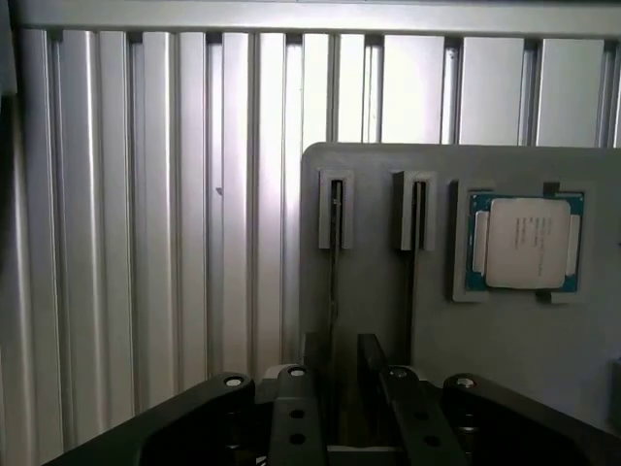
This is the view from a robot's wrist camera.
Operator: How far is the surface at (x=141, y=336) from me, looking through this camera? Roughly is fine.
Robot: Approx. 8 in.
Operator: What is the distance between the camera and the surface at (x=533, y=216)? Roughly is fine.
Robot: Approx. 7 in.
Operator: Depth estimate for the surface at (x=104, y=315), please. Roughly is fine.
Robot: Approx. 8 in.
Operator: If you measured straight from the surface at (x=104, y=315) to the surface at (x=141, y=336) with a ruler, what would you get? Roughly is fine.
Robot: Approx. 1 in.
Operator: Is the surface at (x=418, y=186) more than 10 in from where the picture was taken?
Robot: No.
